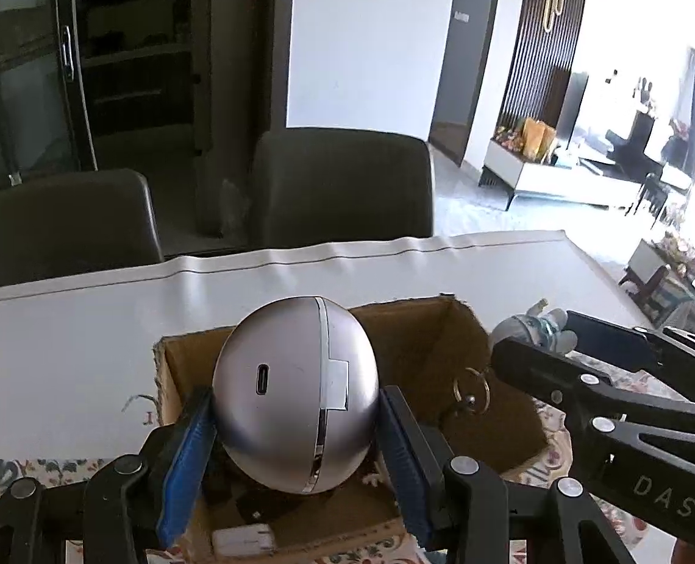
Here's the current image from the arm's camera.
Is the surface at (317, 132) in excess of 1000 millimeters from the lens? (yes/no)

No.

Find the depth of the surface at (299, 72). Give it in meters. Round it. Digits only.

1.12

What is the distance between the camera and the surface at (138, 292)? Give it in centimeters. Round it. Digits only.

45

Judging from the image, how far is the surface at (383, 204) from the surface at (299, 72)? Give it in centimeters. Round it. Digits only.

70

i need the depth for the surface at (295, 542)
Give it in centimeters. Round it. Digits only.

26

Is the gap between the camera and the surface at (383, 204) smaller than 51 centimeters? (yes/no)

No.

